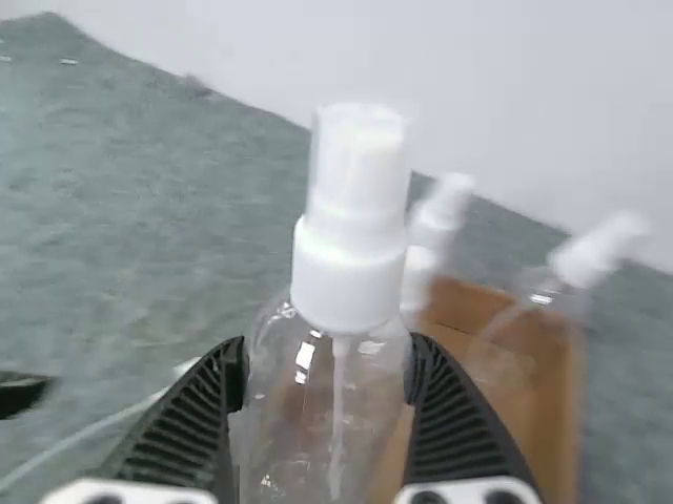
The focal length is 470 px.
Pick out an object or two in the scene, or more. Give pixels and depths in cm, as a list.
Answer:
- capped bottle (337, 316): 9.5 cm

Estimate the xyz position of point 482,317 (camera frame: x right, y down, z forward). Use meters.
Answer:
(0.096, 0.045, 0.334)

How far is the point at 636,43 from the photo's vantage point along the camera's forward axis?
33.1 cm

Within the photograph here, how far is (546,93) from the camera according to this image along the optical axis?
0.39m

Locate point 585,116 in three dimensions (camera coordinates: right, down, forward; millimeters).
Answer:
(193, -111, 384)

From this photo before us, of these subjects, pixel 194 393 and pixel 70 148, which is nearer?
pixel 194 393

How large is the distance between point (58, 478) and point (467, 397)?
263mm

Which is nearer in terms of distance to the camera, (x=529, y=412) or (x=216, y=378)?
(x=216, y=378)

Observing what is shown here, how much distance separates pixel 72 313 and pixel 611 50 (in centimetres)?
42.5

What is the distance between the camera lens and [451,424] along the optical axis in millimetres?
93

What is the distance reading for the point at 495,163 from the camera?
450 millimetres

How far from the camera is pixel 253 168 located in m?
0.44

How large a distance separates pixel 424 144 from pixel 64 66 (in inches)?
16.17

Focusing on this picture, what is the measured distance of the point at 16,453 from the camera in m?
0.27

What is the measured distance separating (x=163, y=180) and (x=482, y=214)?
288 millimetres

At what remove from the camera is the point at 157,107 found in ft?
1.61

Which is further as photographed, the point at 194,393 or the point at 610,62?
the point at 610,62

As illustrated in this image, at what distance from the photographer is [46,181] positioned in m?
0.41
